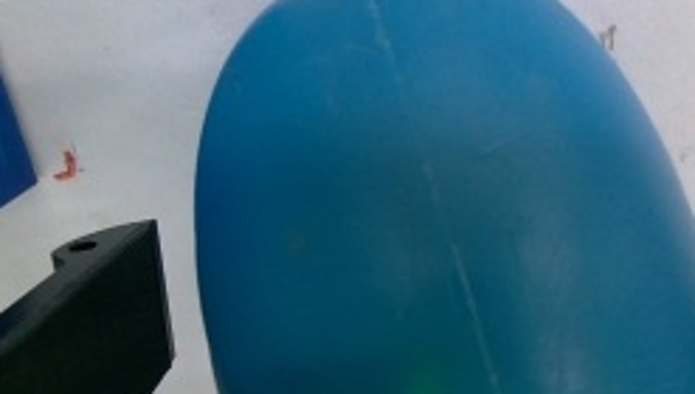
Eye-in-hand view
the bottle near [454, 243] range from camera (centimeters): 4.4
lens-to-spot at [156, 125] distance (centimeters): 21.2
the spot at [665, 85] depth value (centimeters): 21.0
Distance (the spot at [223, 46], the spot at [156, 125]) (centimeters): 3.5
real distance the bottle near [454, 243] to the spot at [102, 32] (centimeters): 18.7
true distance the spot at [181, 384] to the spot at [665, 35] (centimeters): 22.3
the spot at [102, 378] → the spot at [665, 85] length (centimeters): 20.4
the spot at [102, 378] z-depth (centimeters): 8.0
